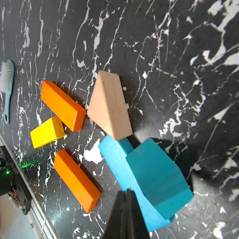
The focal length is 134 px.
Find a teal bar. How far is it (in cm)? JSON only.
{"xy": [113, 153], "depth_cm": 13.2}
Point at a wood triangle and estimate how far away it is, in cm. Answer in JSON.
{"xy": [109, 105], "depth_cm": 11.3}
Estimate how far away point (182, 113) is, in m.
0.107
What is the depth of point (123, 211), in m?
0.075
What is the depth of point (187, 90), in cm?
10.3
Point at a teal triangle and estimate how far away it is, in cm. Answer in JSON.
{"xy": [157, 174], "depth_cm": 9.3}
